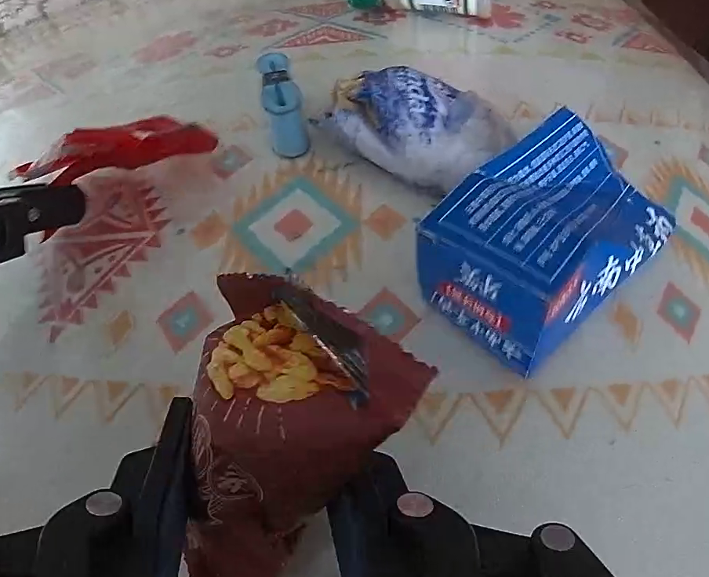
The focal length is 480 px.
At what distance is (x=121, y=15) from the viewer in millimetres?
409

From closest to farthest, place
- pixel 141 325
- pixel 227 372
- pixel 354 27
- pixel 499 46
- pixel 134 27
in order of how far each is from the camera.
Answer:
pixel 227 372, pixel 141 325, pixel 499 46, pixel 354 27, pixel 134 27

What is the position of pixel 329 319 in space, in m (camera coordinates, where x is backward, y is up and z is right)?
(-0.097, -0.006, -0.005)

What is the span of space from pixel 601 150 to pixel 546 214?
0.065 metres

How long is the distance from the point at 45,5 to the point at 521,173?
70.5 cm

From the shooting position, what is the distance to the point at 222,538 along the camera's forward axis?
90 mm

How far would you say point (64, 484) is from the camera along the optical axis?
12.9 centimetres

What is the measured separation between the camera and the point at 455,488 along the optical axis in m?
0.126

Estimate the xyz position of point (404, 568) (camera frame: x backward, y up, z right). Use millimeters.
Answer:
(-70, -45, 10)

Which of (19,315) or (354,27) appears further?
(354,27)

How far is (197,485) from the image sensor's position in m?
0.087

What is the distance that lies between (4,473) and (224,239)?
0.418 feet

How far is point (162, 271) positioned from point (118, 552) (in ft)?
0.443

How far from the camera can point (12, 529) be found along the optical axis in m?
0.118

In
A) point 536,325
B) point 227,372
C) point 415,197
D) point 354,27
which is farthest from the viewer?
point 354,27

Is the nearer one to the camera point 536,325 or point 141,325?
point 536,325

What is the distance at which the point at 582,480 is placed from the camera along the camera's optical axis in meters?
0.123

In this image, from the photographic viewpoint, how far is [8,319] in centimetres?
17.3

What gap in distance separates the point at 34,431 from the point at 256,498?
0.111 m

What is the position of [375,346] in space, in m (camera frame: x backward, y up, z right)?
(-0.093, -0.011, 0.004)

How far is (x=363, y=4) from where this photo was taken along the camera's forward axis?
0.306m

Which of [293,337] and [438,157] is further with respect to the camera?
[438,157]

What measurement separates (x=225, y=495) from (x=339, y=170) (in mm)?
155
